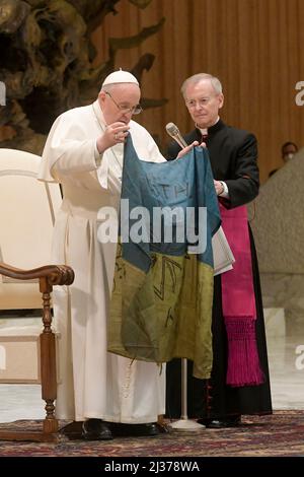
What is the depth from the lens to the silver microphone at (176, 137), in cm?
1110.9
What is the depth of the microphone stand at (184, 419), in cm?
1157.0
